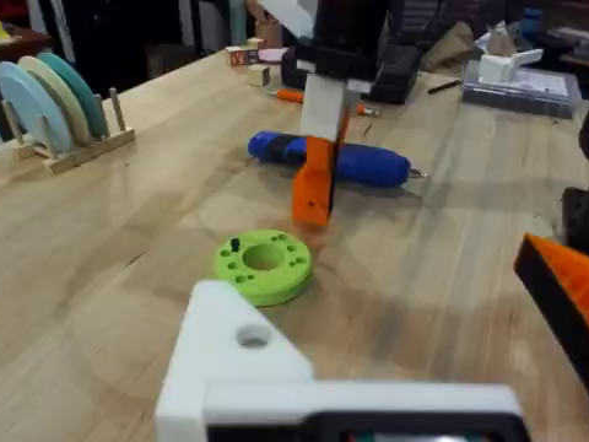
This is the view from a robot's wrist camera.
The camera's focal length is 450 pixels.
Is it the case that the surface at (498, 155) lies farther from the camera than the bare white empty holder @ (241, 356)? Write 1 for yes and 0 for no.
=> 1
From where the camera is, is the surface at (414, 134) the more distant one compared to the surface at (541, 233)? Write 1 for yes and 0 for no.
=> 1
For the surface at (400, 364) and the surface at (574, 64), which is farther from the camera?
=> surface at (574, 64)
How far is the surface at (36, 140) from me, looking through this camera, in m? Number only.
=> 0.591
